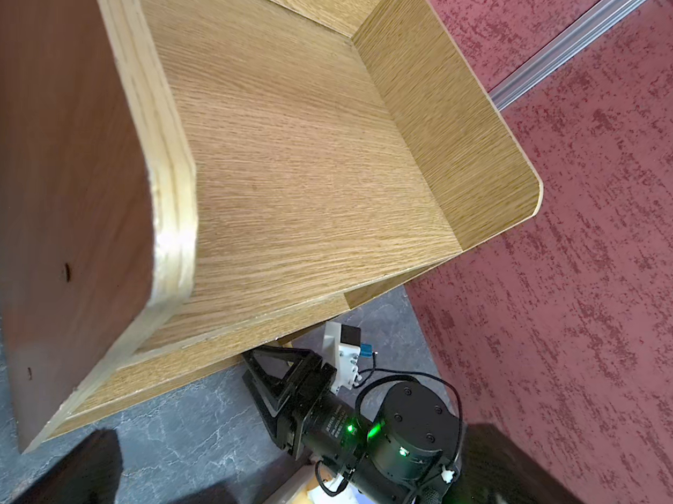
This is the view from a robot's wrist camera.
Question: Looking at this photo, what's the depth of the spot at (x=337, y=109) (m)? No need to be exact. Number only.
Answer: 0.31

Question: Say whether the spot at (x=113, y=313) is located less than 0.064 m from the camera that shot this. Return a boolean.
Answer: False

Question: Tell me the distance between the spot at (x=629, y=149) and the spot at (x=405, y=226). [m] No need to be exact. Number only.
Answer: 0.58

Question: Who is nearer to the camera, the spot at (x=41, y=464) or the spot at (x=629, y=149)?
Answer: spot at (x=41, y=464)

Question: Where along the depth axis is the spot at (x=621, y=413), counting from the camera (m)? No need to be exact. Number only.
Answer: 0.68

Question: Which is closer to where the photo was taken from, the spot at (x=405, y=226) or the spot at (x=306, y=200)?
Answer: spot at (x=306, y=200)

